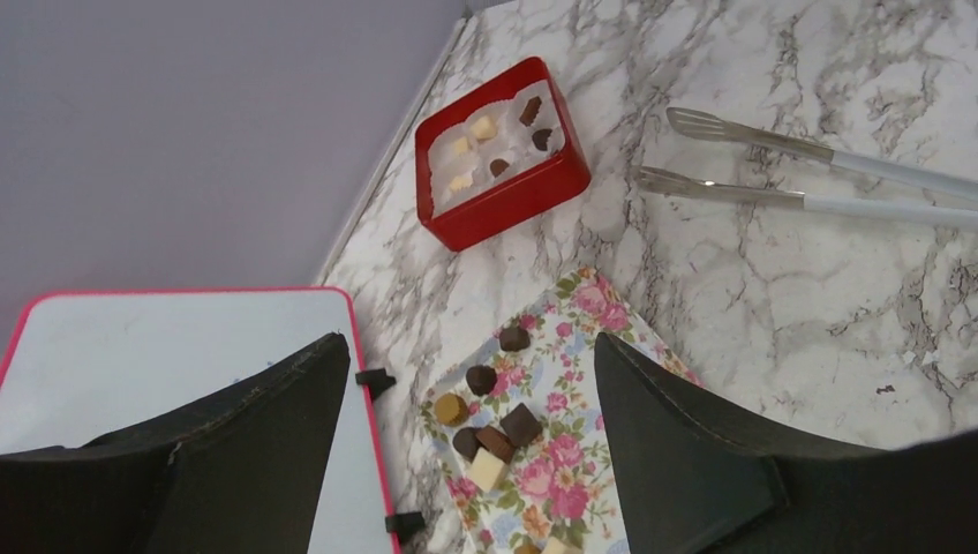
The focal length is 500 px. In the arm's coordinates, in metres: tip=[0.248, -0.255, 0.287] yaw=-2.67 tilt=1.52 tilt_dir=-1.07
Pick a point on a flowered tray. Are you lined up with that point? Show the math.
Flowered tray: pixel (555, 499)
Going straight down, the gripper lands at: (691, 513)
Gap right in the image ≈ -0.096 m
Gap up in the image ≈ 0.021 m
Image right, in the arm's axes = (cos(yaw), sin(yaw)) = (cos(-2.67), sin(-2.67)) = (-0.891, -0.454)
Image up, in the arm's axes = (-sin(yaw), cos(yaw)) = (0.454, -0.891)
Move = gap right · image right + gap up · image up = -0.096 · (-0.891, -0.454) + 0.021 · (0.454, -0.891) = (0.095, 0.025) m
Goal = tip + move = (0.248, -0.255) + (0.095, 0.025) = (0.343, -0.230) m
Distance to move = √(0.095² + 0.025²) = 0.098 m
Lined up (within 0.02 m)? 0.098 ≥ 0.02, so no
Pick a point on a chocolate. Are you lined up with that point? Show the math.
Chocolate: pixel (520, 426)
Going straight down, the gripper lands at: (691, 513)
Gap right in the image ≈ -0.112 m
Gap up in the image ≈ 0.074 m
Image right, in the arm's axes = (cos(yaw), sin(yaw)) = (cos(-2.67), sin(-2.67)) = (-0.891, -0.454)
Image up, in the arm's axes = (-sin(yaw), cos(yaw)) = (0.454, -0.891)
Move = gap right · image right + gap up · image up = -0.112 · (-0.891, -0.454) + 0.074 · (0.454, -0.891) = (0.133, -0.015) m
Goal = tip + move = (0.248, -0.255) + (0.133, -0.015) = (0.381, -0.270) m
Distance to move = √(0.133² + (-0.015)²) = 0.134 m
Lined up (within 0.02 m)? 0.134 ≥ 0.02, so no
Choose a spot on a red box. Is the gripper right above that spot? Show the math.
Red box: pixel (555, 179)
Going straight down, the gripper lands at: (691, 513)
Gap right in the image ≈ -0.048 m
Gap up in the image ≈ 0.309 m
Image right, in the arm's axes = (cos(yaw), sin(yaw)) = (cos(-2.67), sin(-2.67)) = (-0.891, -0.454)
Image up, in the arm's axes = (-sin(yaw), cos(yaw)) = (0.454, -0.891)
Move = gap right · image right + gap up · image up = -0.048 · (-0.891, -0.454) + 0.309 · (0.454, -0.891) = (0.183, -0.254) m
Goal = tip + move = (0.248, -0.255) + (0.183, -0.254) = (0.431, -0.509) m
Distance to move = √(0.183² + (-0.254)²) = 0.313 m
Lined up (within 0.02 m)? 0.313 ≥ 0.02, so no
